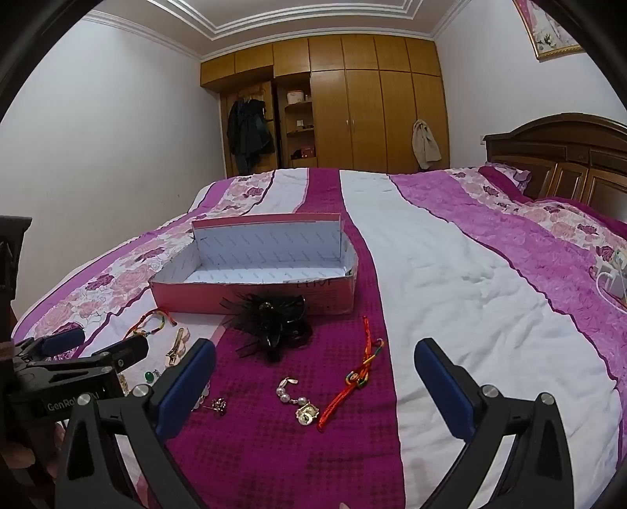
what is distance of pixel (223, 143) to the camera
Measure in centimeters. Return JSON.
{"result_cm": 294.3}

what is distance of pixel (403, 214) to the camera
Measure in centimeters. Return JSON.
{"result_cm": 70.3}

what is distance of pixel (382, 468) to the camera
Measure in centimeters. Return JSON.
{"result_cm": 11.1}

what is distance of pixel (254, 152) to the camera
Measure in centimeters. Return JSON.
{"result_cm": 275.7}

